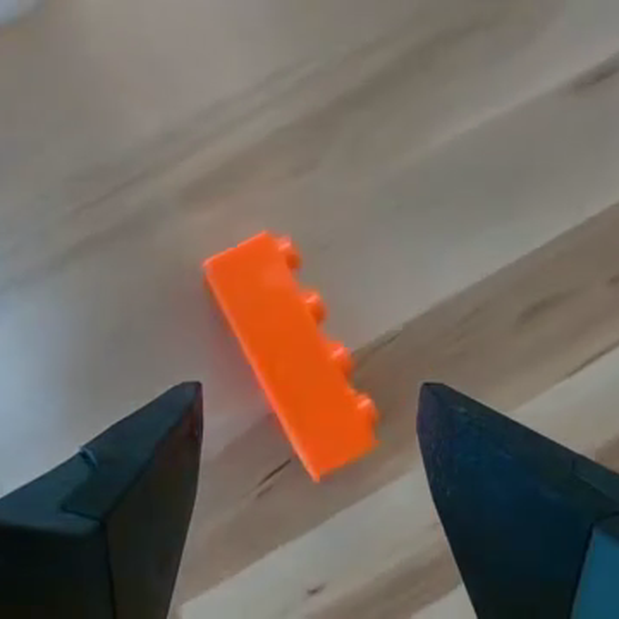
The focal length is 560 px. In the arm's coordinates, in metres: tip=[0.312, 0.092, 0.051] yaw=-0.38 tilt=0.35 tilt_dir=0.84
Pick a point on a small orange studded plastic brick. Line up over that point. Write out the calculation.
Small orange studded plastic brick: at (291, 351)
Where the gripper would land: (291, 386)
Offset right in the image ≈ -0.001 m
Offset up in the image ≈ 0.009 m
Image right, in the arm's axes = (cos(yaw), sin(yaw)) = (cos(-0.38), sin(-0.38)) = (0.929, -0.371)
Image up, in the arm's axes = (-sin(yaw), cos(yaw)) = (0.371, 0.929)
Move = offset right × image right + offset up × image up = -0.001 × (0.929, -0.371) + 0.009 × (0.371, 0.929) = (0.002, 0.009) m
New position = tip + move = (0.312, 0.092) + (0.002, 0.009) = (0.314, 0.101) m
Distance to move = √(0.002² + 0.009²) = 0.009 m
Lined up already (within 0.02 m)? 0.009 < 0.02, so yes
